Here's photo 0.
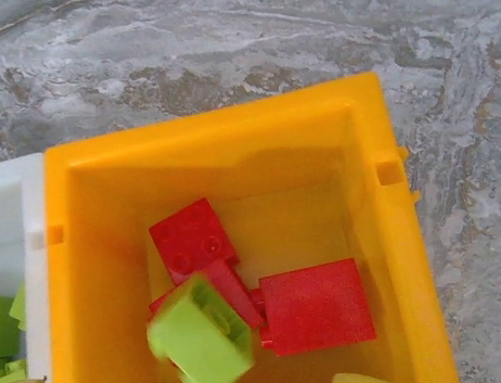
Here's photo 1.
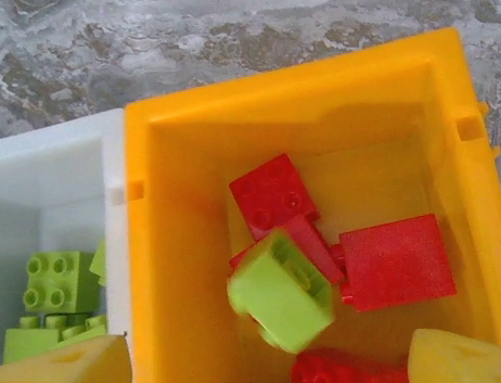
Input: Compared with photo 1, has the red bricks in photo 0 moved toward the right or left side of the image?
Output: Left
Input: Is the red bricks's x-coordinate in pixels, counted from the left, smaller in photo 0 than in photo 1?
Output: Yes
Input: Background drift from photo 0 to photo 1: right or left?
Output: Right
